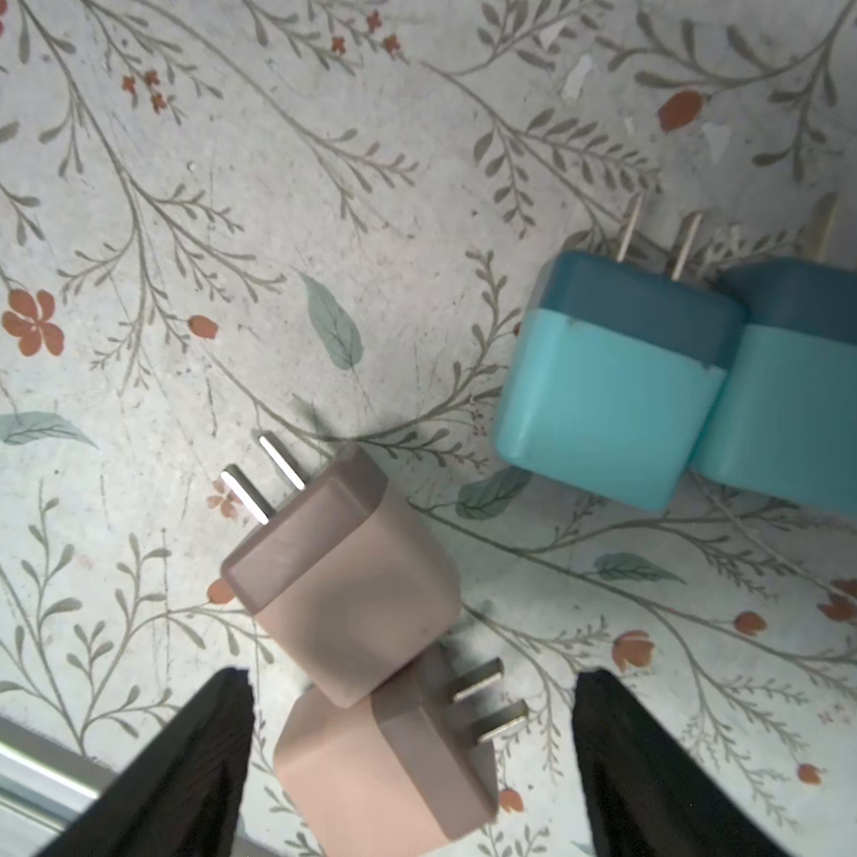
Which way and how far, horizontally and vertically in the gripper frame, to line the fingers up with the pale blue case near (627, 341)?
Go 0.042 meters right and 0.057 meters up.

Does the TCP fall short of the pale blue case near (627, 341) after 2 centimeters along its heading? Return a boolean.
True

